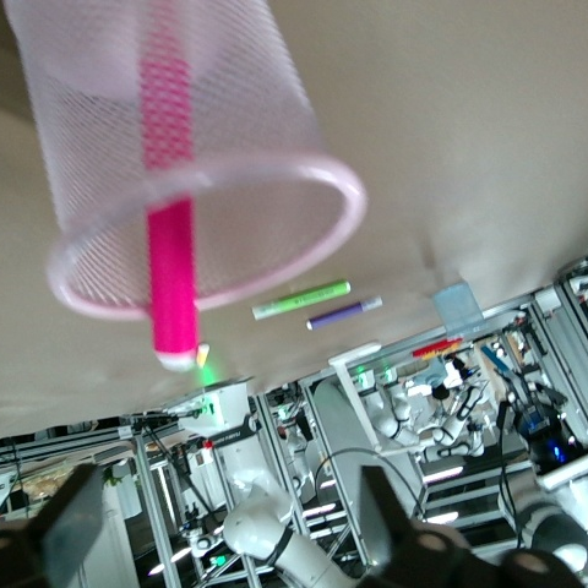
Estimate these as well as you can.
end effector lateral offset to the pink marker seen at 167,134: Left: 10 mm
the pink marker seen at 167,134 up/down offset (gripper frame): Up: 103 mm
